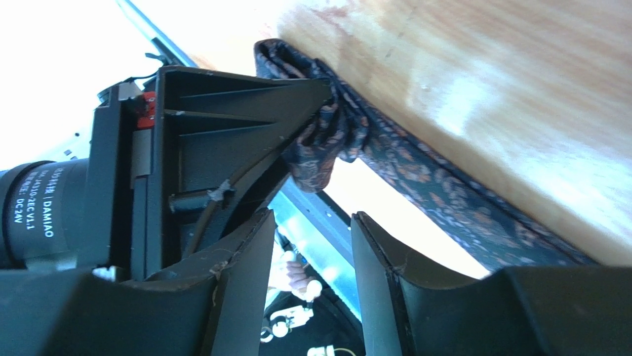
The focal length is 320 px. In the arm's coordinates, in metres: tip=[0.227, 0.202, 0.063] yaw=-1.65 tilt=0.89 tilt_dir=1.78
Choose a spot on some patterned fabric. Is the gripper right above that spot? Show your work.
Patterned fabric: at (352, 132)
Spot straight below the gripper: (380, 156)
Offset right in the image ≈ -0.018 m
Offset up in the image ≈ 0.006 m
Image right, in the arm's axes = (cos(yaw), sin(yaw)) = (cos(-1.65), sin(-1.65)) = (-0.079, -0.997)
Image up, in the arm's axes = (-sin(yaw), cos(yaw)) = (0.997, -0.079)
Move = offset right · image right + offset up · image up = -0.018 · (-0.079, -0.997) + 0.006 · (0.997, -0.079) = (0.007, 0.017) m
Goal = tip + move = (0.227, 0.202) + (0.007, 0.017) = (0.234, 0.219) m
Length of the move = √(0.007² + 0.017²) = 0.018 m
Lined up (within 0.02 m)? 0.018 < 0.02, so yes
